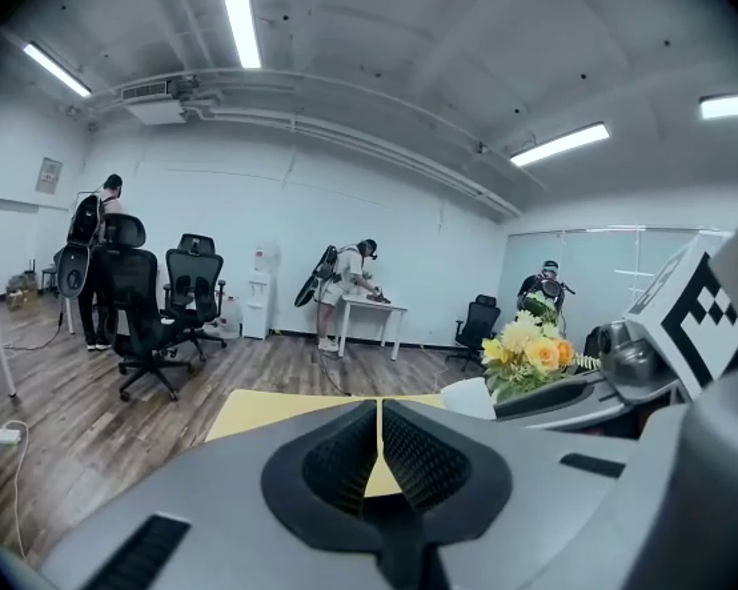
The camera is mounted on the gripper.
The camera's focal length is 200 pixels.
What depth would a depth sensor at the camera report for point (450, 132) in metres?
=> 2.4 m
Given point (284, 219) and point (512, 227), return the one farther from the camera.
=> point (512, 227)
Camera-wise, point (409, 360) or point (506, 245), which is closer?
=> point (409, 360)
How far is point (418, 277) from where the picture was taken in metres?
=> 3.1 m
